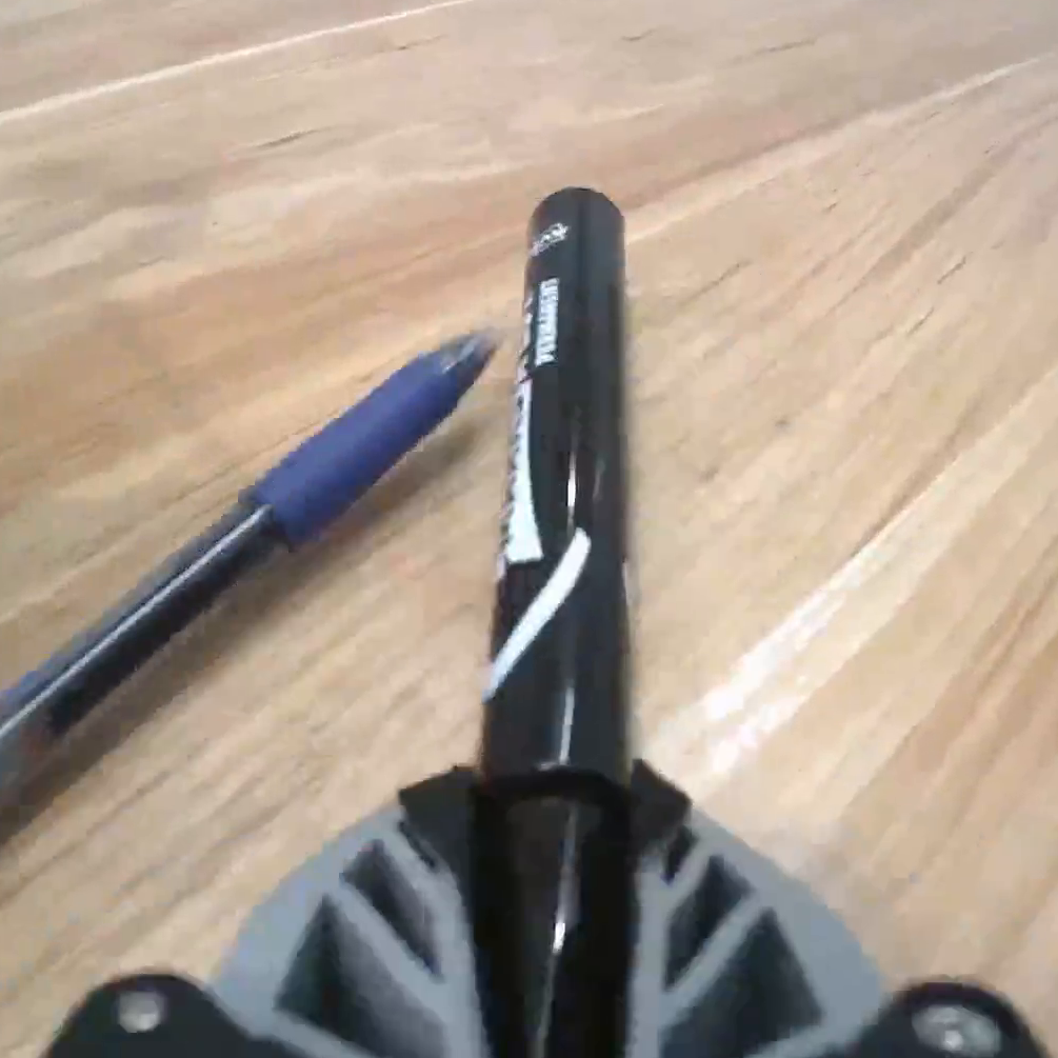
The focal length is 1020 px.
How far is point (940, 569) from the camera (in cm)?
15.7
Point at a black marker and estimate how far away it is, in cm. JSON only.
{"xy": [553, 839], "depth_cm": 10.8}
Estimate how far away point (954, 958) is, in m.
0.110
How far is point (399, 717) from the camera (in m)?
0.131
